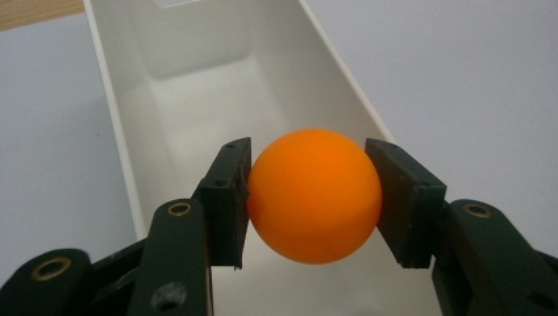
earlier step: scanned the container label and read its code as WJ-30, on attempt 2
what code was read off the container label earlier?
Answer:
WJ-30
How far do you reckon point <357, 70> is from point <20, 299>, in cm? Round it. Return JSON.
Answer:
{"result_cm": 25}
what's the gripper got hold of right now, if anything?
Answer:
it's holding an orange ball between its jaws.
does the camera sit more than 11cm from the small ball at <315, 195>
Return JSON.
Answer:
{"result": false}
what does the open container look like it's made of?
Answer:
plastic
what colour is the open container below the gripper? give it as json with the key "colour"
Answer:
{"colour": "white"}
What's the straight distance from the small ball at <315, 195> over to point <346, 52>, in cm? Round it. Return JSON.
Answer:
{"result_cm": 22}
